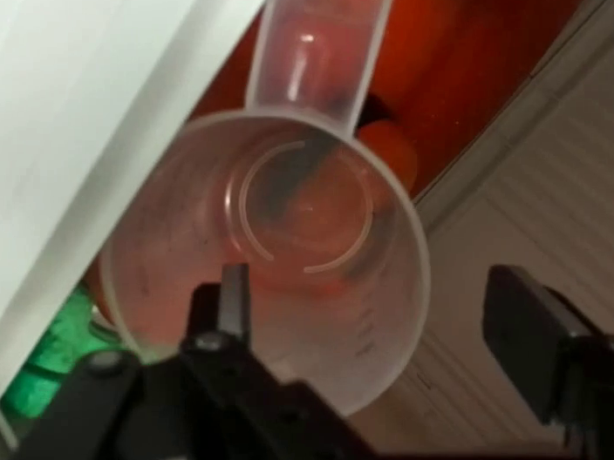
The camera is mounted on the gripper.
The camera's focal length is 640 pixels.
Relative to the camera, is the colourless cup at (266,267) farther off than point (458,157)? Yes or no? No.
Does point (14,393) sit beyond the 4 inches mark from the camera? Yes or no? Yes.
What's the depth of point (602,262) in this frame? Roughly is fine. About 14 inches.
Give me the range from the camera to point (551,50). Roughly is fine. About 14 inches.
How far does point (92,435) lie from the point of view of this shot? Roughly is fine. About 4 inches.
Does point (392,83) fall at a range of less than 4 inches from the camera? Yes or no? No.
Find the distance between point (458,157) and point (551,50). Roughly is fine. About 3 inches.
